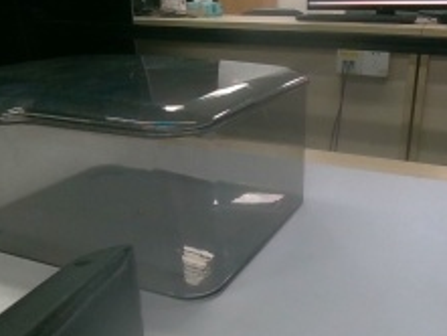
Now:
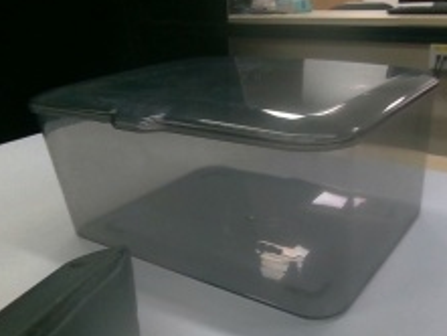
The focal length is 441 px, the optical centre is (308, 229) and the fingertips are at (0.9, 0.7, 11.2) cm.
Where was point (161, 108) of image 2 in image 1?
[25, 100]
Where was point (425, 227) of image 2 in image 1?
[310, 215]
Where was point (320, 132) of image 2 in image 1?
[179, 119]
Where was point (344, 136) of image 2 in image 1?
[204, 123]
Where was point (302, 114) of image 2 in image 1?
[165, 103]
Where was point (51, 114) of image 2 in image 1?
out of view
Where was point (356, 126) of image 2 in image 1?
[217, 114]
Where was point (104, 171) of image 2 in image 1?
out of view
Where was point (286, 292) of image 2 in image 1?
[164, 277]
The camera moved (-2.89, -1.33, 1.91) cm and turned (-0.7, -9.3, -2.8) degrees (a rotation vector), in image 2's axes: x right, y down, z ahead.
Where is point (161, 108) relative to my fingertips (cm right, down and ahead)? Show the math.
Match in image 1: (25, 100)
Lens distortion: small
With the camera's turn undone = (25, 100) rotated by (0.7, 9.3, 2.8) degrees = (122, 94)
Shift in x = 122 - 161 = -39 px
Pixels from centre = 122 - 308 = -186 px
Depth = (focal length * move right - pixels from centre * move ahead) / shift = (441 * (-2.89) - (-186) * 1.91) / (-39) = (-1274.49 - (-355.26)) / (-39) = -919.23 / (-39) = 23.6 cm
Right of the camera = (x - centre x) * depth / focal length = (161 - 308) * 23.6 / 441 = -7.9 cm
Down from the camera = (y - centre y) * depth / focal length = (108 - 229) * 23.6 / 441 = -6.5 cm
From the fingertips = (right, down, depth) - fingertips = (-7.9, -6.5, 23.6) - (0.9, 0.7, 11.2) = (-8.8, -7.2, 12.4) cm
Between the fingers? no
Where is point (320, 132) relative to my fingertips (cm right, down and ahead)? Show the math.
Match in image 1: (179, 119)
Lens distortion: small
With the camera's turn undone = (179, 119) rotated by (0.7, 9.3, 2.8) degrees = (259, 113)
Shift in x = 259 - 320 = -61 px
Pixels from centre = 259 - 308 = -49 px
Depth = (focal length * move right - pixels from centre * move ahead) / shift = (441 * (-2.89) - (-49) * 1.91) / (-61) = (-1274.49 - (-93.59)) / (-61) = -1180.9 / (-61) = 19.4 cm
Right of the camera = (x - centre x) * depth / focal length = (320 - 308) * 19.4 / 441 = 0.5 cm
Down from the camera = (y - centre y) * depth / focal length = (132 - 229) * 19.4 / 441 = -4.3 cm
From the fingertips = (right, down, depth) - fingertips = (0.5, -4.3, 19.4) - (0.9, 0.7, 11.2) = (-0.4, -5.0, 8.2) cm
Between the fingers? no
